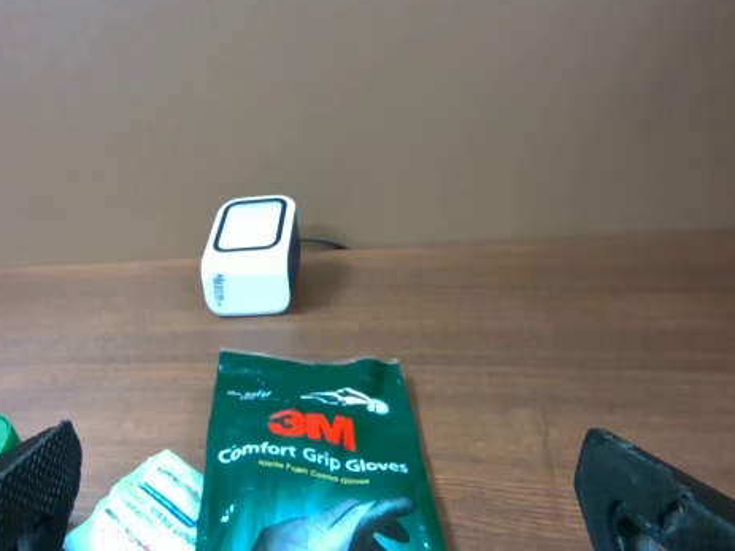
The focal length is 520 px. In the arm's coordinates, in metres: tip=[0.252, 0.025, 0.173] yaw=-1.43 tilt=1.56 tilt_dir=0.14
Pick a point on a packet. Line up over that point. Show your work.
Packet: at (318, 481)
Where the gripper would land: below the image
Offset right in the image ≈ -0.025 m
Offset up in the image ≈ 0.132 m
Image right, in the arm's axes = (cos(yaw), sin(yaw)) = (cos(-1.43), sin(-1.43)) = (0.140, -0.990)
Image up, in the arm's axes = (-sin(yaw), cos(yaw)) = (0.990, 0.140)
Move = offset right · image right + offset up · image up = -0.025 · (0.140, -0.990) + 0.132 · (0.990, 0.140) = (0.127, 0.043) m
Goal = tip + move = (0.252, 0.025) + (0.127, 0.043) = (0.379, 0.068) m
Length of the move = √(0.127² + 0.043²) = 0.134 m
Already lined up (within 0.02 m)? 0.134 ≥ 0.02, so no
